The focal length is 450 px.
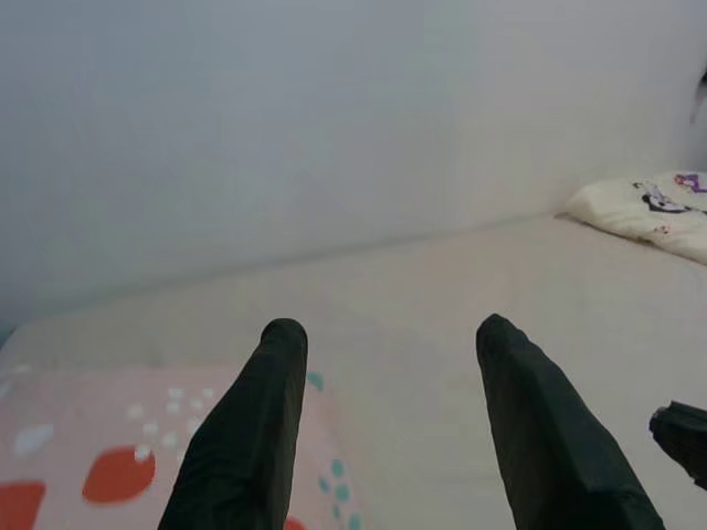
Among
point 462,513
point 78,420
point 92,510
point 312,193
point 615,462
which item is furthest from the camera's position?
point 312,193

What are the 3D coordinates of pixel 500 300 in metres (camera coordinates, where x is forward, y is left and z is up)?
(0.787, -0.256, -0.066)

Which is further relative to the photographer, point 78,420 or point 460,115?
point 460,115

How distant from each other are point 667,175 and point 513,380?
1.571 m

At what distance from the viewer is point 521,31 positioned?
90.7cm

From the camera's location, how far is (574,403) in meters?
0.072

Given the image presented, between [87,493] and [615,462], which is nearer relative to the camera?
[615,462]

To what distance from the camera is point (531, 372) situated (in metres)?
0.080

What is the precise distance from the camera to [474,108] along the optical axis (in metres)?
0.934

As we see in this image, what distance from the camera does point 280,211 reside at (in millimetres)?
843

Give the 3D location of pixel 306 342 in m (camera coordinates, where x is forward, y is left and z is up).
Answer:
(0.109, 0.012, -0.019)

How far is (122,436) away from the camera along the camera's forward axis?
323 millimetres

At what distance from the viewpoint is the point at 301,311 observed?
29.18 inches

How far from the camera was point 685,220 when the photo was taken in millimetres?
1044

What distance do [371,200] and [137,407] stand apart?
2.120 ft

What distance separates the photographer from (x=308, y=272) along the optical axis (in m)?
0.853

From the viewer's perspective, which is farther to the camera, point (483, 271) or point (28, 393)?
point (483, 271)

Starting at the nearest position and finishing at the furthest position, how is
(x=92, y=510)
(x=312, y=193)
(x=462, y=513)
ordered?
(x=92, y=510), (x=462, y=513), (x=312, y=193)

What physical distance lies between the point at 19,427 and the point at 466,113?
883 mm

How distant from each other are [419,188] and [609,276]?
0.418 metres

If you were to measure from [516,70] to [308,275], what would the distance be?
61.5 cm

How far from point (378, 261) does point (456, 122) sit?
0.334 metres

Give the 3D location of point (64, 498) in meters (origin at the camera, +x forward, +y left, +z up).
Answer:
(0.272, 0.177, -0.143)
